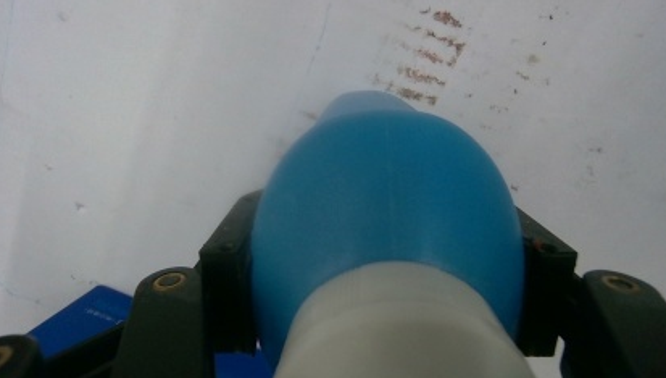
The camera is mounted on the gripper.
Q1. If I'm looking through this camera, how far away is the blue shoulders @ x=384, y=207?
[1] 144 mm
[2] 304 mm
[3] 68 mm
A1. [3] 68 mm

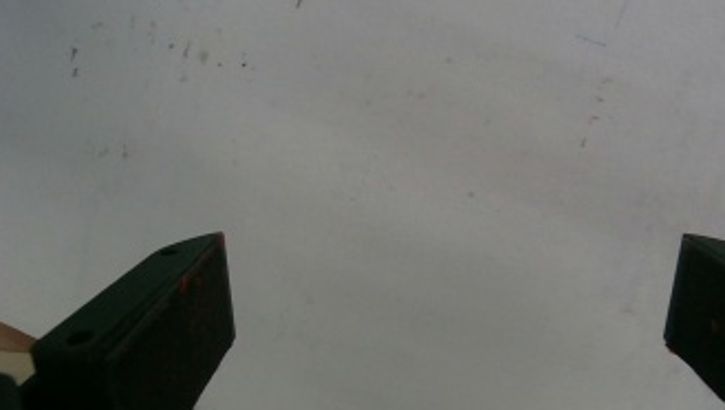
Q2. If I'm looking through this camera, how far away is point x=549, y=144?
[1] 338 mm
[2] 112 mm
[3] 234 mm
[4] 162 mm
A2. [3] 234 mm

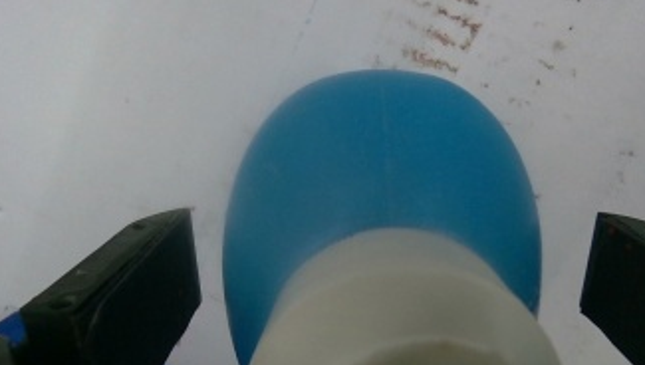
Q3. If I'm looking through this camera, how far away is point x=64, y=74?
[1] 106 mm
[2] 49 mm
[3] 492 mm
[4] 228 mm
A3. [4] 228 mm

